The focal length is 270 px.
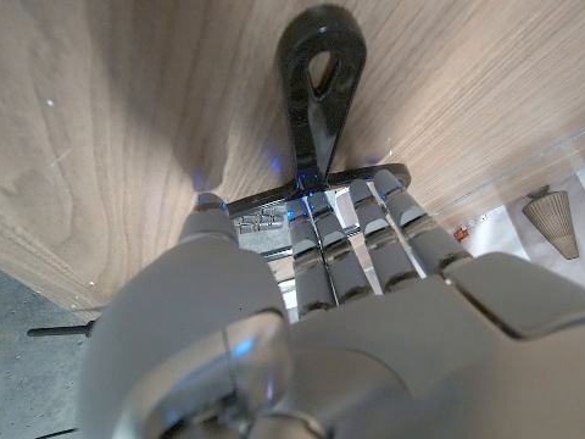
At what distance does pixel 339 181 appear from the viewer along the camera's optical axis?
6.11 inches

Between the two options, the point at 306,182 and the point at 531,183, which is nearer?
the point at 306,182

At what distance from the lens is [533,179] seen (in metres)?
0.405

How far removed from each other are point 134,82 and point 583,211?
26.64 inches

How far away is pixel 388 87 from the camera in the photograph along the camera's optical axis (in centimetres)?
12.3

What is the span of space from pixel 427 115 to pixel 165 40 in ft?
0.440

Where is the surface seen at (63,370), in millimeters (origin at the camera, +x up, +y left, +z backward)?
(-340, 552, -717)

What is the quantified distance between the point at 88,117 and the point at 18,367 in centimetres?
87.6

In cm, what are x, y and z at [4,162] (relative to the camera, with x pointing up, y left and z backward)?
(1.8, 10.3, -11.0)

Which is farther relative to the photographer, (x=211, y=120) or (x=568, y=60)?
(x=568, y=60)

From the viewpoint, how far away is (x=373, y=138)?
16.0cm

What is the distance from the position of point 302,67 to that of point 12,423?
948mm

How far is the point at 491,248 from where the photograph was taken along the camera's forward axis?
591mm

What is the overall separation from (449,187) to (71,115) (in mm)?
330

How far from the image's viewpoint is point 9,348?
27.14 inches

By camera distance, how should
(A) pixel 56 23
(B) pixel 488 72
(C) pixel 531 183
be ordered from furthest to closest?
(C) pixel 531 183 > (B) pixel 488 72 > (A) pixel 56 23

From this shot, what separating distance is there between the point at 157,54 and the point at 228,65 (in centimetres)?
2.1

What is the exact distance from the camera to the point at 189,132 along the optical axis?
0.389 feet

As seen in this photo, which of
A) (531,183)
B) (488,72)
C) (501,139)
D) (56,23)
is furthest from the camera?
(531,183)

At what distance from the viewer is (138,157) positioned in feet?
0.409

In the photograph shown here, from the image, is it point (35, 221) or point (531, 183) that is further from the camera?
point (531, 183)

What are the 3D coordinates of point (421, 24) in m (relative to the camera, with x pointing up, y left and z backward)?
(0.066, -0.048, -0.097)

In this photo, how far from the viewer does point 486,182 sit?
337 millimetres
